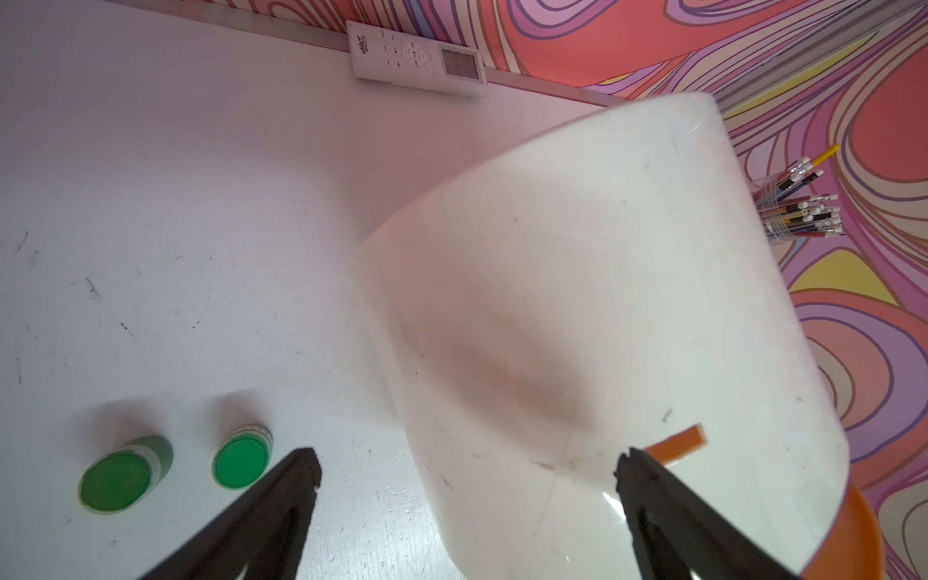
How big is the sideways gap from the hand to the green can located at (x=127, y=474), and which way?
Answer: Best guess: 20.5 cm to the left.
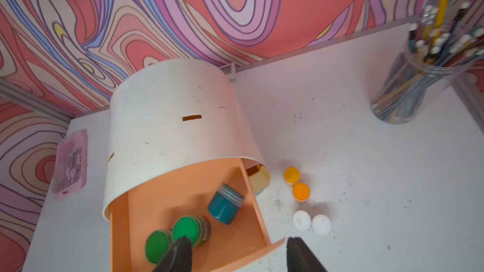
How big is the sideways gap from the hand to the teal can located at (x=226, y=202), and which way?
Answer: Best guess: 2.0 cm to the left.
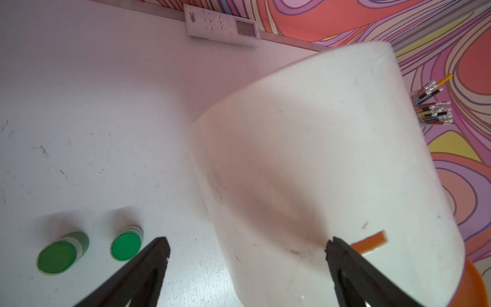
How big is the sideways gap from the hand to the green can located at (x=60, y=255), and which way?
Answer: Best guess: 20.5 cm to the left.
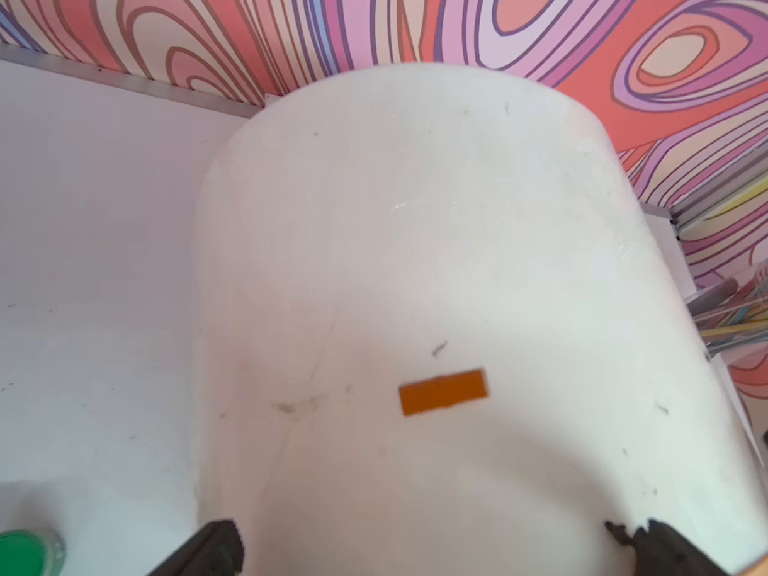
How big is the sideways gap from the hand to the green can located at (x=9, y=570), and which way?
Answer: Best guess: 20.7 cm to the left.
